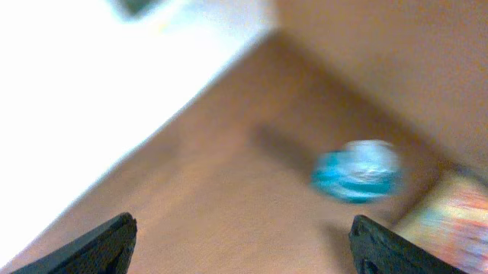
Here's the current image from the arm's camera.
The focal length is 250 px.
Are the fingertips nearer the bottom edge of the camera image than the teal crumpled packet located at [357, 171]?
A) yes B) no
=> A
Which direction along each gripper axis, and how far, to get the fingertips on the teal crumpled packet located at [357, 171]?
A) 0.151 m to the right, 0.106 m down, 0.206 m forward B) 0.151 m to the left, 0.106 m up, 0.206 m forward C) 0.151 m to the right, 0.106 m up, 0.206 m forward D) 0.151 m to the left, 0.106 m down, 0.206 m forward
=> A
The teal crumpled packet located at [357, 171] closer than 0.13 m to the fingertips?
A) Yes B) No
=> B
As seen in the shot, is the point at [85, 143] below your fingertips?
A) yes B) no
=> B
